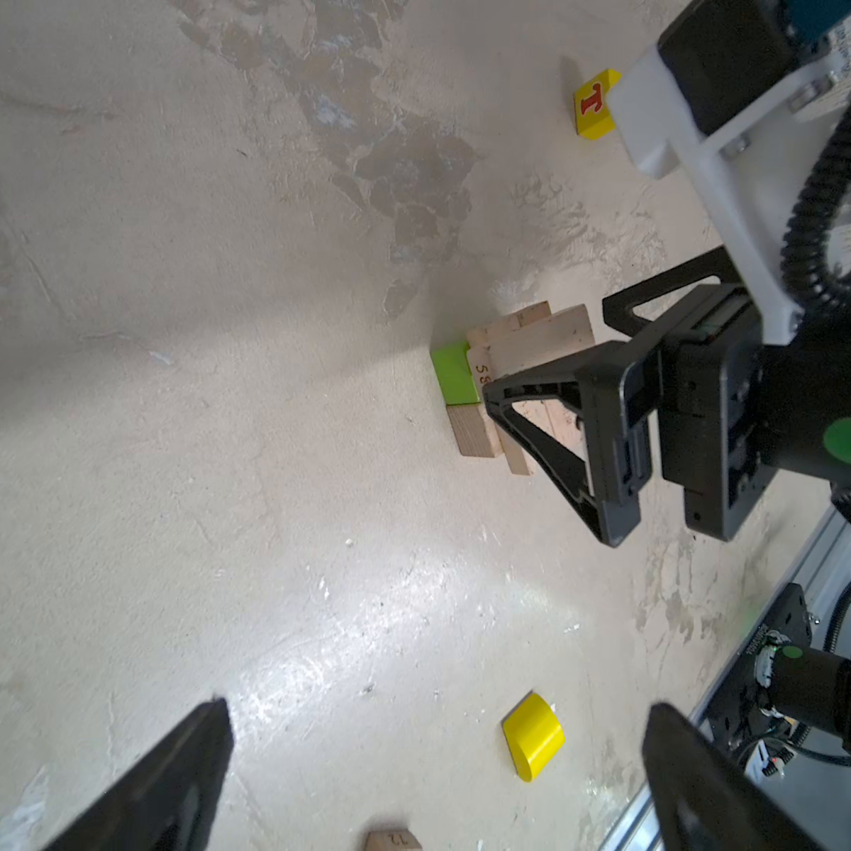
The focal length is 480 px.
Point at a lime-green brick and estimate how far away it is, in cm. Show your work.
Pixel: (447, 359)
Opposite edges: (448, 345), (461, 403)
Size in the image = sqrt((461 - 448)**2 + (403 - 345)**2) = 59 px
True size ~ 3.0 cm
Distance from the camera = focal length * true size / size in the image = 480 * 3.0 / 59 = 24.4 cm
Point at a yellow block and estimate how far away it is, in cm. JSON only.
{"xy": [532, 731], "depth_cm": 28.1}
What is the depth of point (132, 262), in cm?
18.9
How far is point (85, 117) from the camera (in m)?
0.182
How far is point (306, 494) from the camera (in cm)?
22.4
